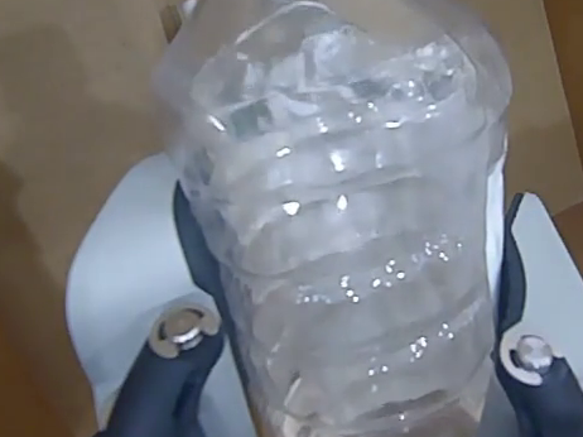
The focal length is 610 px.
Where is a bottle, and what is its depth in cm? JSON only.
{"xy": [329, 99], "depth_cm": 8.8}
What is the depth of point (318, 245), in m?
0.10
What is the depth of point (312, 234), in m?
0.10
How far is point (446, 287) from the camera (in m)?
0.10
